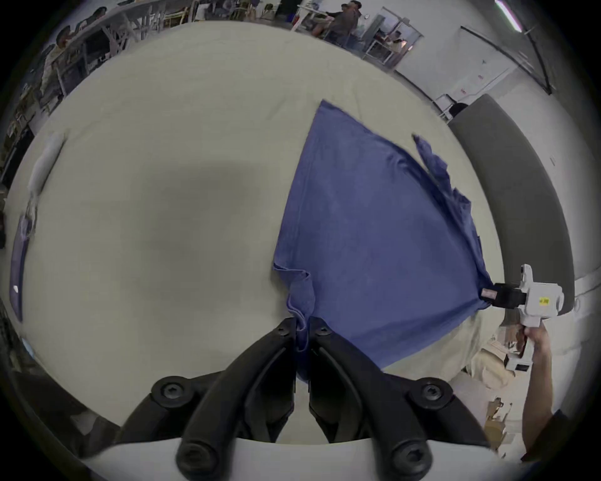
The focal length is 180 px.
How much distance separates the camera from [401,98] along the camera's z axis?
0.527m

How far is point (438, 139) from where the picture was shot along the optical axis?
1.792ft

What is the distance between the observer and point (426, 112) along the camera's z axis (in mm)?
646

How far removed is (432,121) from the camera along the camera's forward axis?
619 millimetres

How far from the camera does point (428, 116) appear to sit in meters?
0.625
